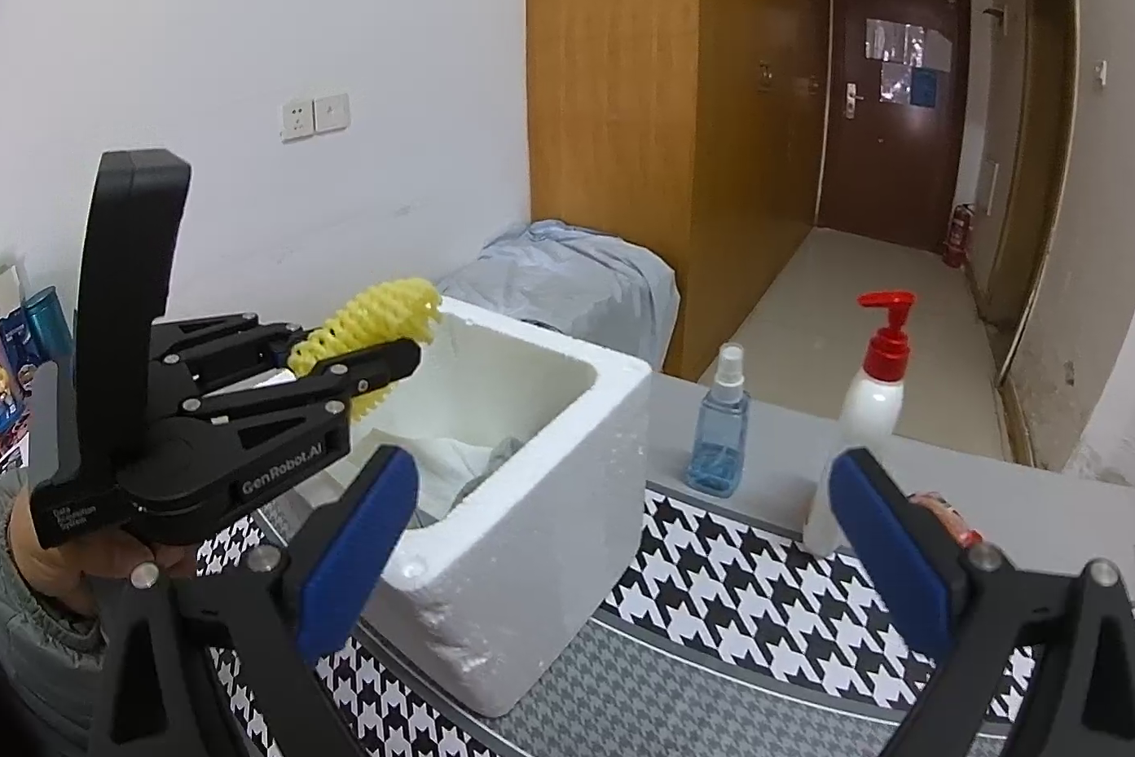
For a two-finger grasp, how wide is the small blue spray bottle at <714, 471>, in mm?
Maybe 38mm.
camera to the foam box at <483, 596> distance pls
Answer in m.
0.17m from the camera.
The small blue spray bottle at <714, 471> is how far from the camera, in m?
Roughly 0.38m.
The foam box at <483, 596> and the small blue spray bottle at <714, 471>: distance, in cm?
roughly 24cm
